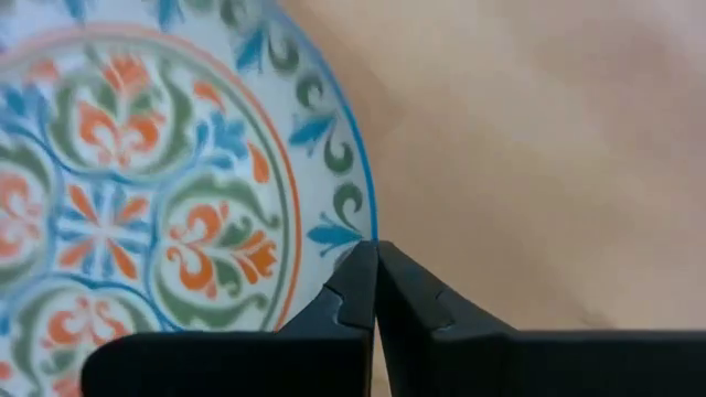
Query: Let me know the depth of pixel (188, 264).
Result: Somewhere near 13.0 cm.
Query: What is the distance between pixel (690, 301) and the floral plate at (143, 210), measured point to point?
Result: approx 19.6 cm
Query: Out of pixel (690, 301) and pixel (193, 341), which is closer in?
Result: Pretty sure it's pixel (193, 341).
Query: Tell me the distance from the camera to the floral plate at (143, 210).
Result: Somewhere near 13.2 cm.
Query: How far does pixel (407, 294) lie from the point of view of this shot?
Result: I'd estimate 7.1 cm.
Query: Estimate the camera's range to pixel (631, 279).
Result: Pixel (631, 279) sits about 12.5 cm away.
